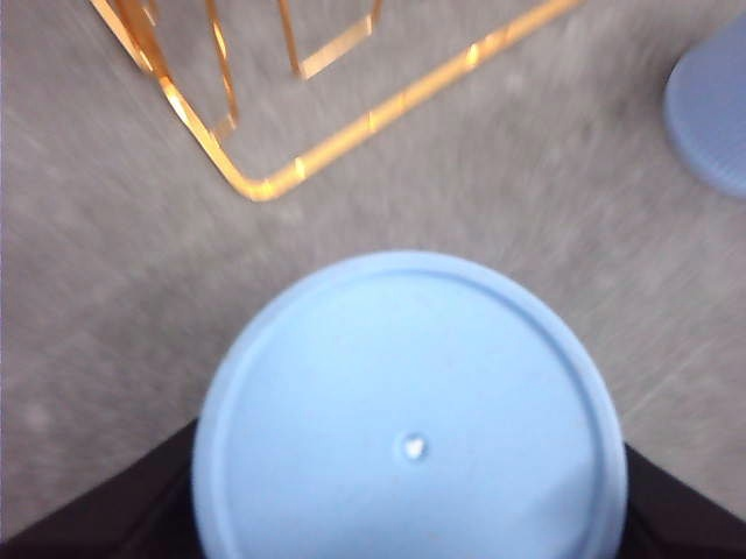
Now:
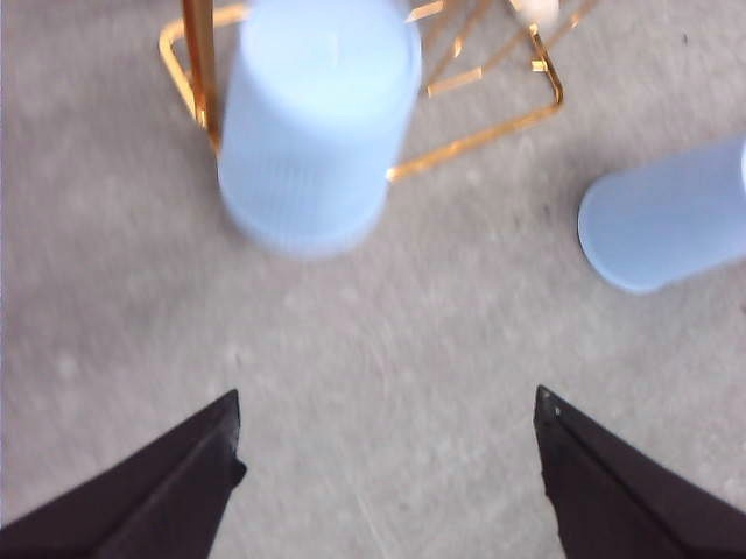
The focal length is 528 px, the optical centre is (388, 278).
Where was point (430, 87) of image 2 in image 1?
out of view
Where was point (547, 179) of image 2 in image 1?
[614, 68]
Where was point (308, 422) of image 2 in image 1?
hidden
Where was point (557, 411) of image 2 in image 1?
on the gripper
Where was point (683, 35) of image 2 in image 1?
out of view
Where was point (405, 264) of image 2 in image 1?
[446, 213]
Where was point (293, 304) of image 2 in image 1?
hidden
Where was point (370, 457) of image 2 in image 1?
hidden
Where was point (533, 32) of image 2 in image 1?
out of view
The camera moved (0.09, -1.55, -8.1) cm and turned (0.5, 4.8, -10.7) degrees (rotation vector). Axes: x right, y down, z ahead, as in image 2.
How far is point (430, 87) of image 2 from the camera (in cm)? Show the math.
Match in image 1: out of view, so can't triangulate
Depth ≈ 34.3 cm
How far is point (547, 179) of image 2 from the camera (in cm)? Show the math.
Match in image 1: (614, 68)
Lens distortion: small
Without the rotation = (614, 68) rotated by (-0.5, -4.8, 10.7) degrees = (596, 120)
Parallax in y = 120 − 179 = -59 px
Pixels from centre = 120 − 278 = -158 px
Depth = (focal length × move down − pixels from centre × move ahead) ÷ parallax = (528 × (-1.55) − (-158) × (-8.1)) ÷ (-59) = (-818.4 − 1279.8) ÷ (-59) = -2098.2 ÷ (-59) = 35.6 cm
